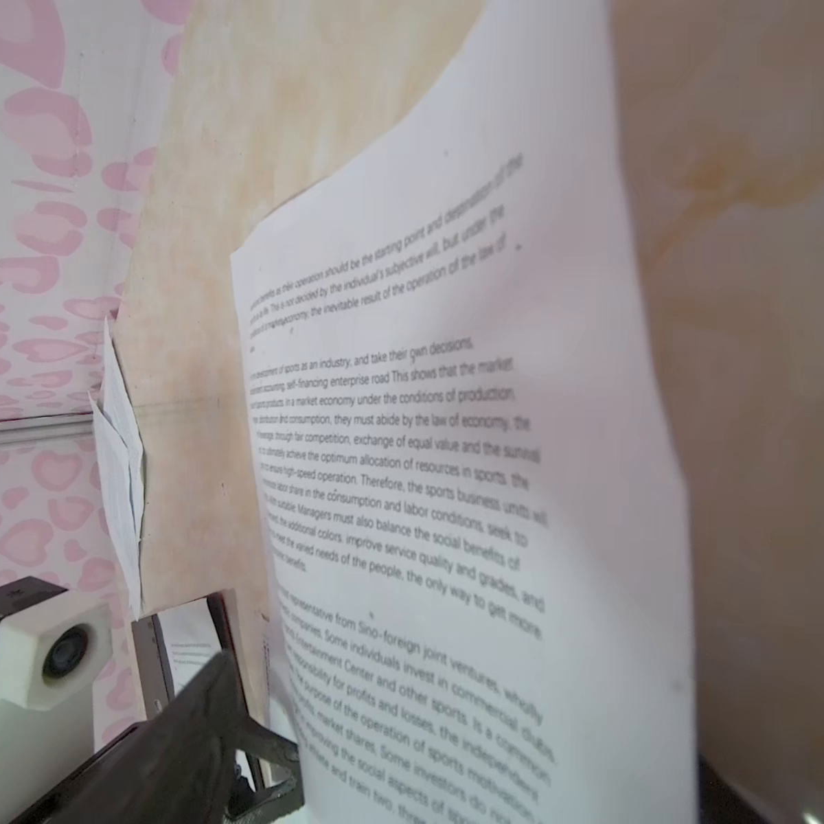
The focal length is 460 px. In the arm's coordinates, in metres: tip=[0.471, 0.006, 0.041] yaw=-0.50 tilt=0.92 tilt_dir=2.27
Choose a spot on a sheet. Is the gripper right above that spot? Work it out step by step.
Sheet: at (471, 487)
Spot straight below the gripper: (498, 616)
Gap right in the picture: about -0.010 m
Gap up in the picture: about 0.029 m
Picture right, in the arm's axes = (cos(yaw), sin(yaw)) = (cos(-0.50), sin(-0.50)) = (0.878, -0.479)
Picture up, in the arm's axes = (-sin(yaw), cos(yaw)) = (0.479, 0.878)
Move = gap right * picture right + gap up * picture up = -0.010 * (0.878, -0.479) + 0.029 * (0.479, 0.878) = (0.005, 0.030) m
Goal = tip + move = (0.471, 0.006) + (0.005, 0.030) = (0.476, 0.036) m
Distance to move = sqrt(0.005^2 + 0.030^2) = 0.030 m
Lined up (within 0.02 m)? 0.030 >= 0.02, so no
